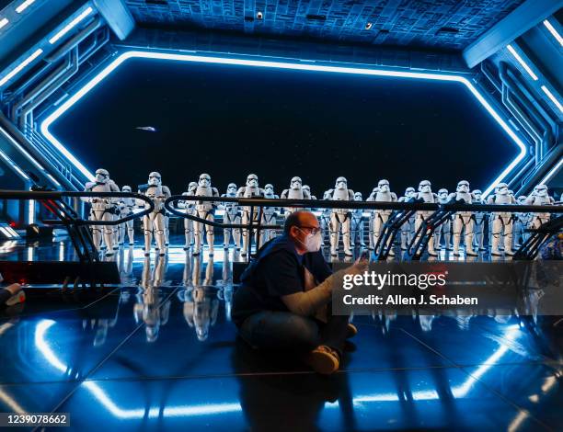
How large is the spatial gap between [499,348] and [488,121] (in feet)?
58.4

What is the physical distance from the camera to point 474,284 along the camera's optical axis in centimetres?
490

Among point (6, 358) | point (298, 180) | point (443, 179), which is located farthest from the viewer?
point (443, 179)

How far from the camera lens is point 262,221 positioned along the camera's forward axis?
1041 cm

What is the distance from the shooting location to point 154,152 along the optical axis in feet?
51.8

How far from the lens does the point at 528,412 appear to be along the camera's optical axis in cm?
182

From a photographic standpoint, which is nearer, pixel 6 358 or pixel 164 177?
pixel 6 358

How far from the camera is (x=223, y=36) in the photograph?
1524 centimetres

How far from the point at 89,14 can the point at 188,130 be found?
5.53 metres

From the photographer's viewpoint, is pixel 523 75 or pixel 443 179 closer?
pixel 523 75

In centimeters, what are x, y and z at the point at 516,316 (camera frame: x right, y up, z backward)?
(246, -106, -364)

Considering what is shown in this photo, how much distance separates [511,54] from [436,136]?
433cm

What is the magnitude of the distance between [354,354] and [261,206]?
5.93ft

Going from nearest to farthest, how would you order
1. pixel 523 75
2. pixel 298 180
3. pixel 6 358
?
1. pixel 6 358
2. pixel 298 180
3. pixel 523 75

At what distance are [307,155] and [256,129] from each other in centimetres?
276

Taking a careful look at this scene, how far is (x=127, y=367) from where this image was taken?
232 cm

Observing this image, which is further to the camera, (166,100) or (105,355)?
(166,100)

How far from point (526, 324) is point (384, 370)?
198 cm

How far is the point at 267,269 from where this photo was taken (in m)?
2.35

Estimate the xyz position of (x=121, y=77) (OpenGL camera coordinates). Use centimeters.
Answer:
(-703, 610, -1530)

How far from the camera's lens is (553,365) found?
95.3 inches

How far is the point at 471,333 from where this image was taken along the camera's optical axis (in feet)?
10.1

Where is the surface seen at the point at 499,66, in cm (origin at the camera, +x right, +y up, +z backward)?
(960, 660, -1532)
